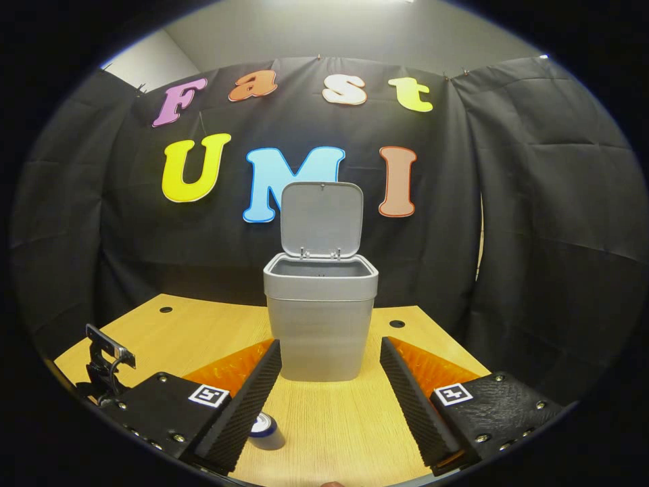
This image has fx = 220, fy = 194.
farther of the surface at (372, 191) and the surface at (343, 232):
surface at (372, 191)
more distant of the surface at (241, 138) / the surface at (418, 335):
surface at (241, 138)
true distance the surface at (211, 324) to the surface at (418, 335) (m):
0.657
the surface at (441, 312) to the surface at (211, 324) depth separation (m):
0.217
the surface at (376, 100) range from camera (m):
0.690
